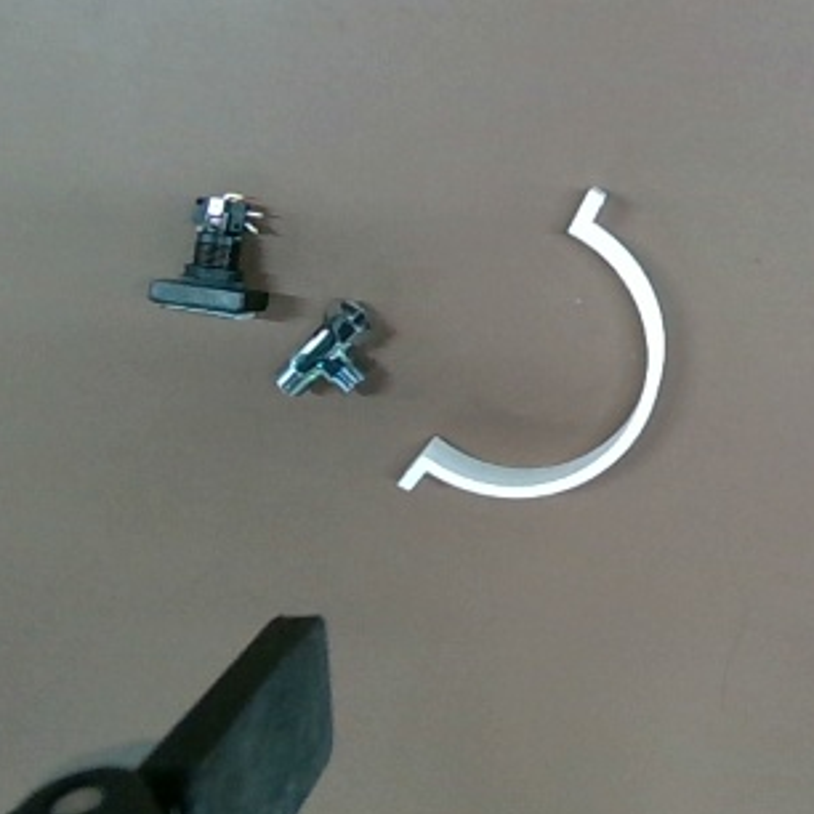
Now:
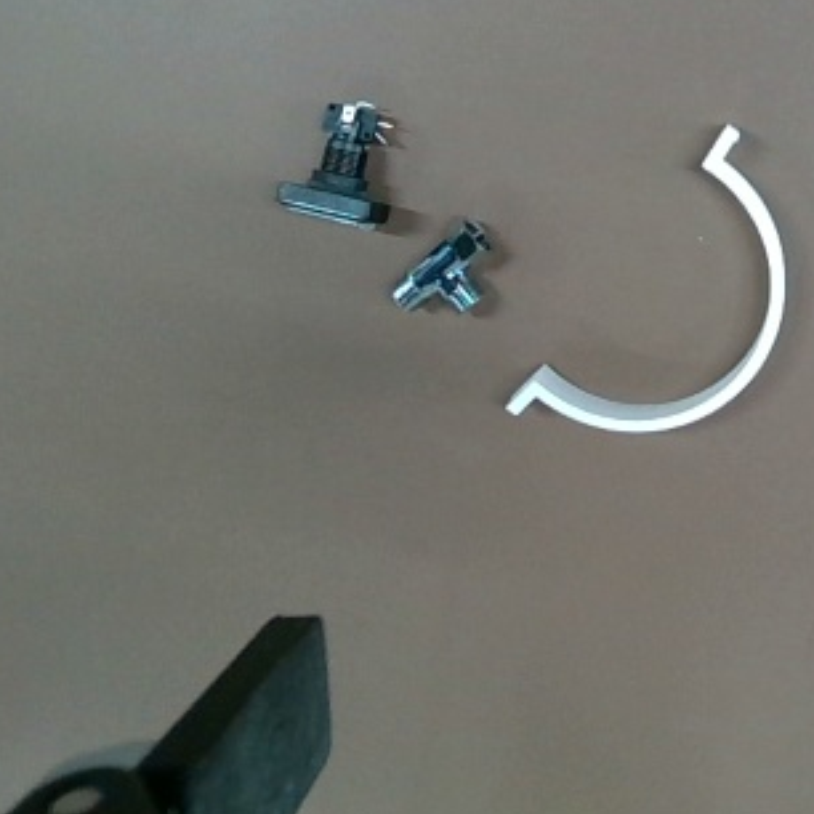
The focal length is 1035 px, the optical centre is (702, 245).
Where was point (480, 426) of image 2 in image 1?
[376, 502]
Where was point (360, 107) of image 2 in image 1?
[228, 199]
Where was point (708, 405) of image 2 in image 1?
[599, 464]
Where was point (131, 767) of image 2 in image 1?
on the gripper
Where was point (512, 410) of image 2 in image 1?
[404, 486]
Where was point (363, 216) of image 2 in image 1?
[239, 307]
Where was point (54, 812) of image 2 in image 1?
on the gripper
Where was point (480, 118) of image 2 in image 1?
[348, 199]
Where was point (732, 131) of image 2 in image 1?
[597, 194]
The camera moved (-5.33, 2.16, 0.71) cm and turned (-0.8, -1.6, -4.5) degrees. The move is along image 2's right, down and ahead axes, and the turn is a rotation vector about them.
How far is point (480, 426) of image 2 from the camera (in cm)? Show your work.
In image 1: (376, 502)
Lens distortion: small
Corrected for the turn = (376, 502) rotated by (0.8, 1.6, 4.5) degrees = (390, 460)
Disparity in x = 390 - 480 = -90 px
Pixels from centre = 390 - 702 = -312 px
Depth = (focal length * move right - pixels from centre * move ahead) / disparity = (1035 * (-5.33) - (-312) * 0.71) / (-90) = (-5516.55 - (-221.52)) / (-90) = -5295.03 / (-90) = 58.8 cm
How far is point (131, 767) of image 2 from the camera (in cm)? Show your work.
In image 1: it moves with the camera, so can't triangulate
Depth by eye ~ 11.3 cm
